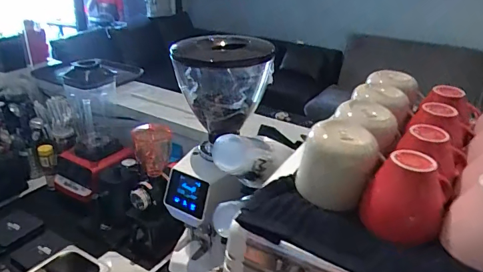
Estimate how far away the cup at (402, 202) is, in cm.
44.6
